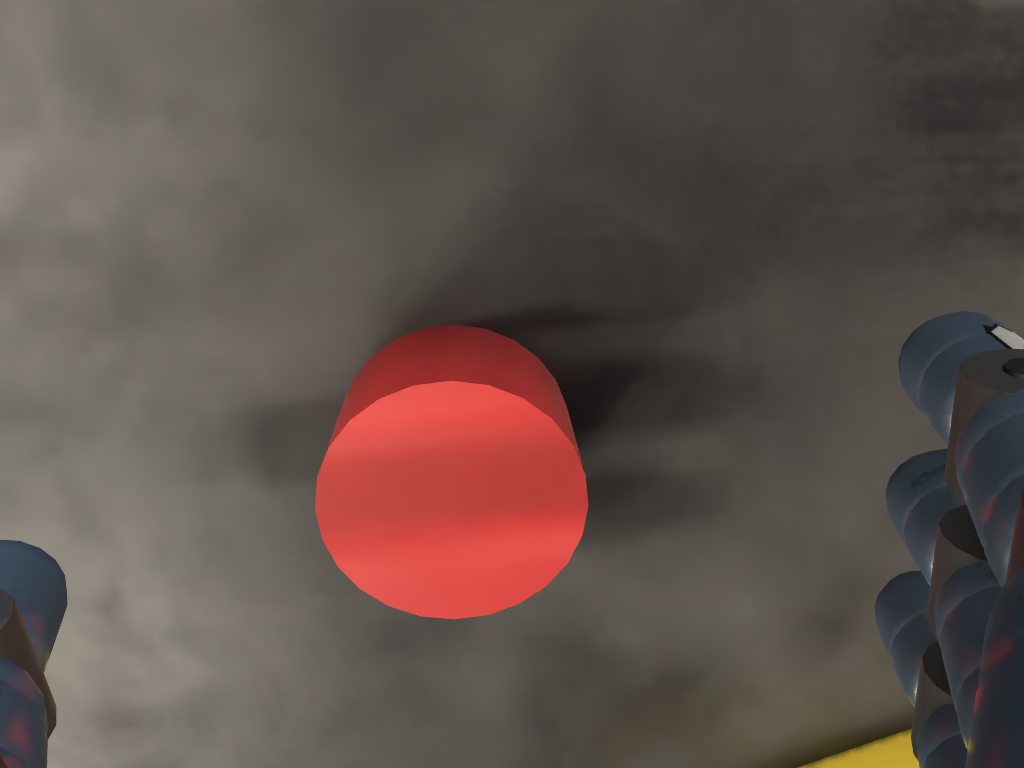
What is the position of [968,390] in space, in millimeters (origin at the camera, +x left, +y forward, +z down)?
(-55, 100, 1)

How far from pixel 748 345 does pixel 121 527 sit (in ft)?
0.45

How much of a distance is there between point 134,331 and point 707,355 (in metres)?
0.11

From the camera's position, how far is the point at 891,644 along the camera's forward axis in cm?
13.5

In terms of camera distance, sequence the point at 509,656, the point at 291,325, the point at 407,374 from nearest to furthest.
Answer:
the point at 407,374 < the point at 291,325 < the point at 509,656

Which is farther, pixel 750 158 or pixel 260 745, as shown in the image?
pixel 260 745

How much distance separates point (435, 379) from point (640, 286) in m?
0.05

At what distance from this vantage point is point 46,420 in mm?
168

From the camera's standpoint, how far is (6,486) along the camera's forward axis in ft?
0.57

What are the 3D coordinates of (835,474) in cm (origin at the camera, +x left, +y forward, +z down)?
(-7.1, 18.2, 2.0)

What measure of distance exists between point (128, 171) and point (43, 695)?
0.297ft

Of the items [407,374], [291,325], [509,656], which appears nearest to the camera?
[407,374]

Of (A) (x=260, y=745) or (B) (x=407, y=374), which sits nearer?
(B) (x=407, y=374)

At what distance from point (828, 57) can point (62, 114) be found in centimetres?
13.7

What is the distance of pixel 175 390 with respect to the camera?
0.17 meters

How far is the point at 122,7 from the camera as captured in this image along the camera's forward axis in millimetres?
140

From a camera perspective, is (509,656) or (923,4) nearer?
(923,4)

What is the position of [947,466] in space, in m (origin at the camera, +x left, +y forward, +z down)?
(-0.057, 0.108, 0.011)

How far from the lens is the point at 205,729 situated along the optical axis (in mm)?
200

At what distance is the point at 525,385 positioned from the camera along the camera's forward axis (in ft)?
0.48

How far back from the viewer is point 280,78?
0.478 feet

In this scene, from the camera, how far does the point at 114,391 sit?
0.545 ft

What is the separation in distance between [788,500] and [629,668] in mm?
56
